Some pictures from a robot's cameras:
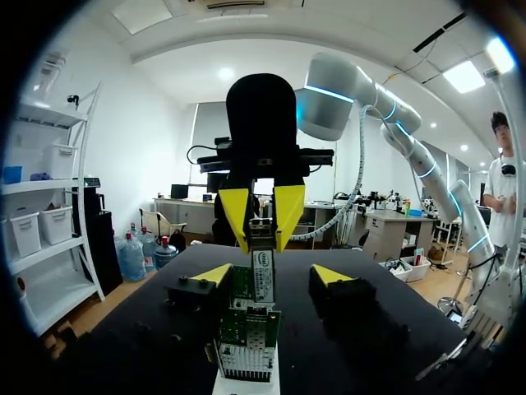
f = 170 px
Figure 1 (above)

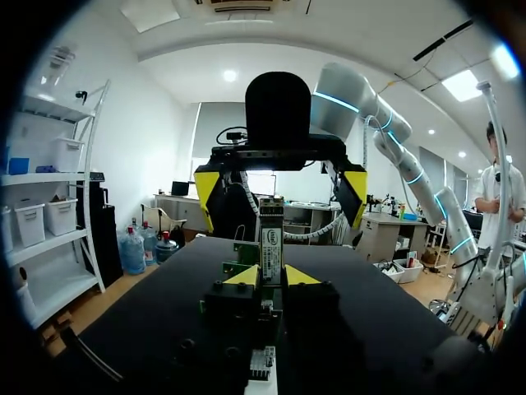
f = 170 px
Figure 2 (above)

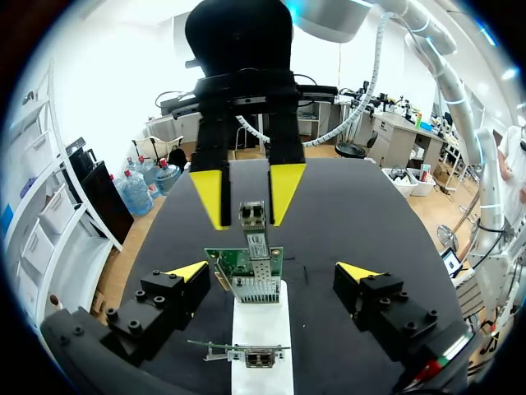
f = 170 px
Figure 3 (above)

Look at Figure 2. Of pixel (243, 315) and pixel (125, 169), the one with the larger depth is pixel (125, 169).
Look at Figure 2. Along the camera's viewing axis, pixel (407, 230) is 187 cm out.
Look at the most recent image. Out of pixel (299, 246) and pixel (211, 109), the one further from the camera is pixel (299, 246).
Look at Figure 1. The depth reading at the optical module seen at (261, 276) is 10 cm.
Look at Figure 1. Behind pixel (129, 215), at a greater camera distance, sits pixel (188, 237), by 104 cm.
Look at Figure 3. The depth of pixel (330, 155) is 229 cm.
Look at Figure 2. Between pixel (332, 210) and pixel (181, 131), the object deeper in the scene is pixel (181, 131).
